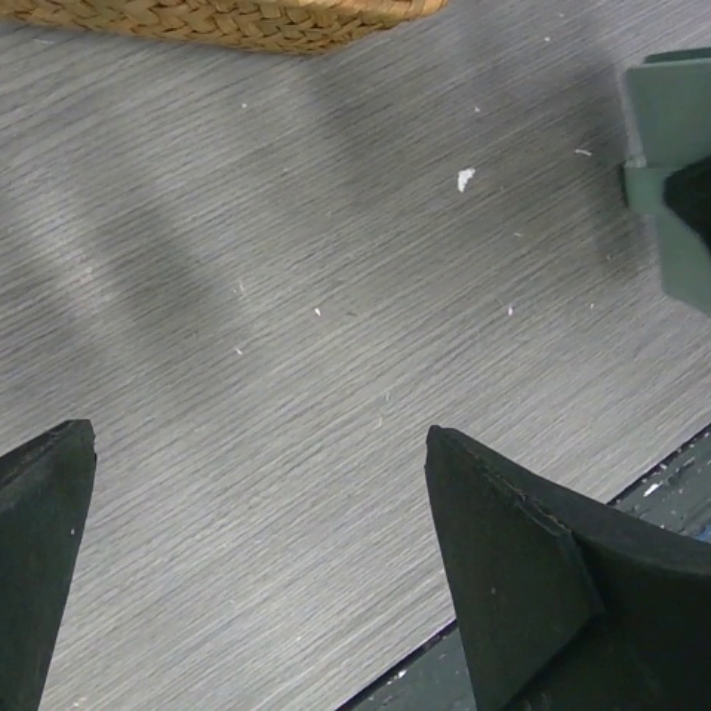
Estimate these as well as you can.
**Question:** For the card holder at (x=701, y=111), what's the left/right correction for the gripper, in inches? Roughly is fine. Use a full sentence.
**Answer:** The TCP must translate sideways to align with the card holder at (x=701, y=111), by 6 in to the right.

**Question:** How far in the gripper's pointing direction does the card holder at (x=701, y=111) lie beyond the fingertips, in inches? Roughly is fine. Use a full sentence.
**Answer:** The axial distance from the jaws to the card holder at (x=701, y=111) is 5 in.

